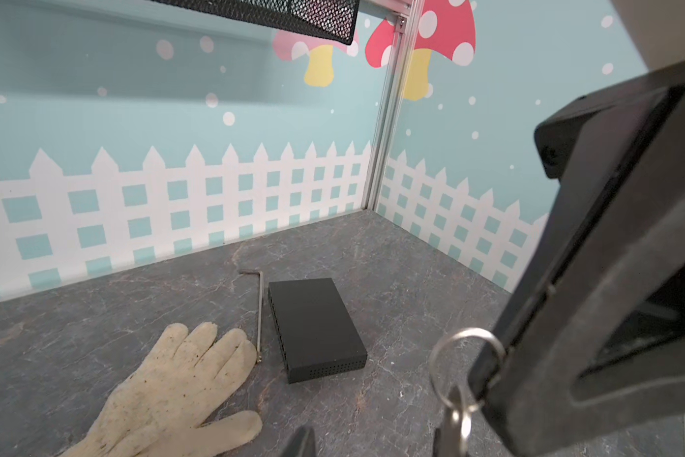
Along the image's vertical axis, the beige work glove is displaced from the black box at (321, 344) in this direction: down.
The horizontal direction the black box at (321, 344) must move in the image to reach the key is right.
With the beige work glove as the reference, the key lies to the right in the picture.
